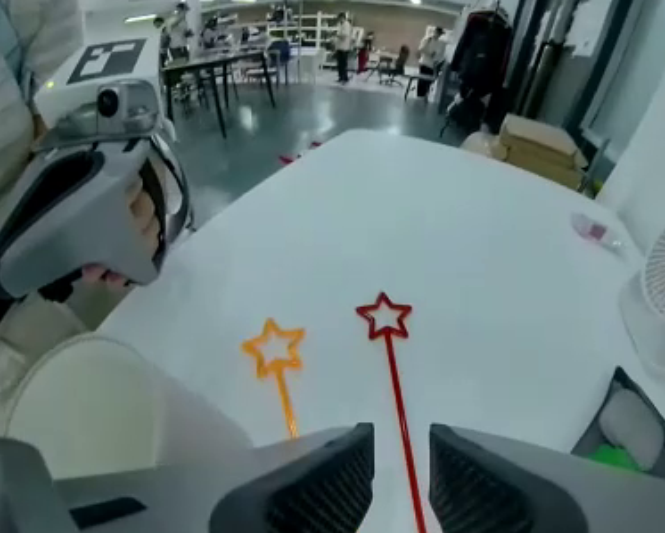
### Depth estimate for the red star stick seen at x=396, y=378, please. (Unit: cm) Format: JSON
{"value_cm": 16.7}

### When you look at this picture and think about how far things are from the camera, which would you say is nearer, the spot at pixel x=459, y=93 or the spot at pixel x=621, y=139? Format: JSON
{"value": "spot at pixel x=621, y=139"}

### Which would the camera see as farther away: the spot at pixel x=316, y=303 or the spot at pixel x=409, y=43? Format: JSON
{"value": "spot at pixel x=409, y=43"}

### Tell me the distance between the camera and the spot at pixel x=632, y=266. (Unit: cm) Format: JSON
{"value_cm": 24.4}

